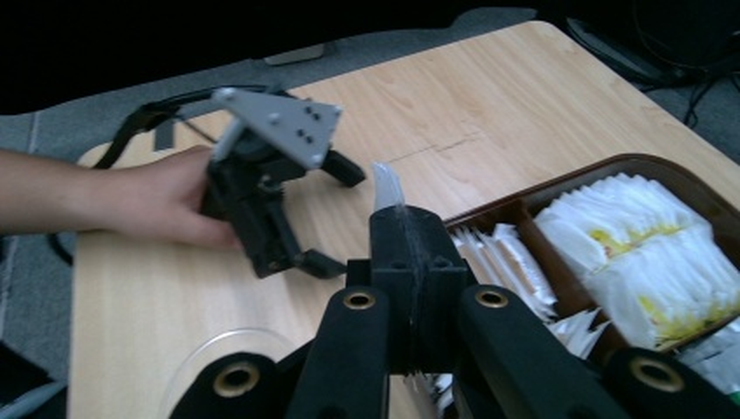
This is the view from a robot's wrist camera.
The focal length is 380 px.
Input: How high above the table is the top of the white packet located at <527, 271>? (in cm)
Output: It reaches 5.5 centimeters.
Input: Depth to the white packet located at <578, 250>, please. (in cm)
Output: The white packet located at <578, 250> sits about 28.4 centimeters away.
